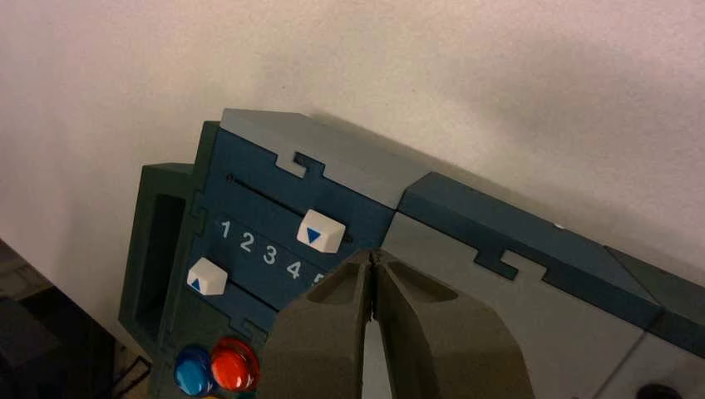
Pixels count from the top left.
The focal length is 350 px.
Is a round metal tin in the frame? no
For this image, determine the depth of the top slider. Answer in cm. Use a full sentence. From the lens, the top slider is about 15.1 centimetres away.
